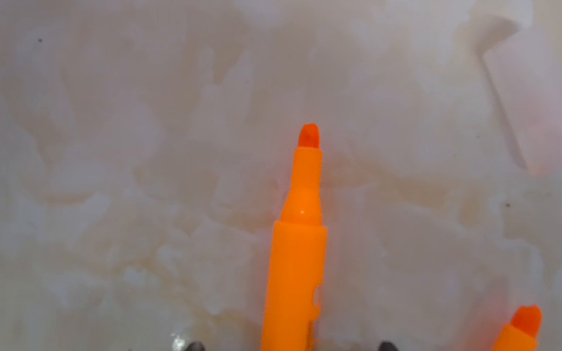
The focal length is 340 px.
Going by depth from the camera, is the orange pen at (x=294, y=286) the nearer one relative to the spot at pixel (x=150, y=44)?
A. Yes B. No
A. Yes
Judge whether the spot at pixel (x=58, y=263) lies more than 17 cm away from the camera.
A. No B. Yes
A. No
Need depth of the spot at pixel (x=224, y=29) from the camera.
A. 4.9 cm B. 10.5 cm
B. 10.5 cm
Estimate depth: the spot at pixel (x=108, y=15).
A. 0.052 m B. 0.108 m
B. 0.108 m
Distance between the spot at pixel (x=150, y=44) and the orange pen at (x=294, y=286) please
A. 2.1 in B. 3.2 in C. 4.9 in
B. 3.2 in
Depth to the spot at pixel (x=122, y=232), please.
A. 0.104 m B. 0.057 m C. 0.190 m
A. 0.104 m
